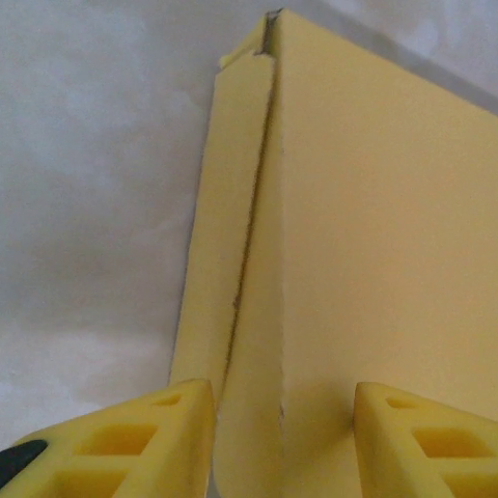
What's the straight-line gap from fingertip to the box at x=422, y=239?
~2.6 inches
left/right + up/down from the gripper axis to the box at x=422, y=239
1.7 inches right, then 0.8 inches up
